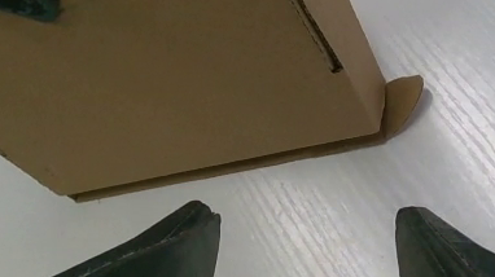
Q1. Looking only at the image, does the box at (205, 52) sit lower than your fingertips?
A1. no

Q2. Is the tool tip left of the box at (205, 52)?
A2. no

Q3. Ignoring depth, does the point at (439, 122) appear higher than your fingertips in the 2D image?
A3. yes

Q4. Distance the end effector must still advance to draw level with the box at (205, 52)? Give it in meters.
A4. about 0.075 meters

